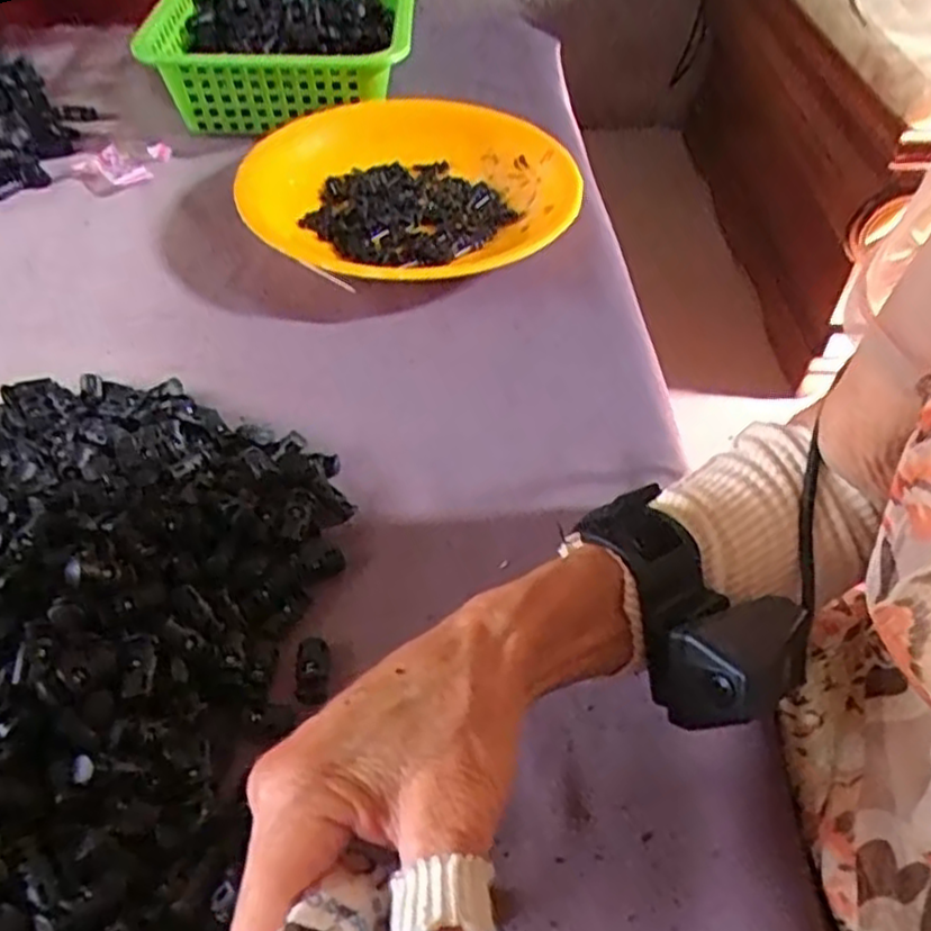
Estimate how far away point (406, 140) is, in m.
0.59
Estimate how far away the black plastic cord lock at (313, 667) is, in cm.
35.9
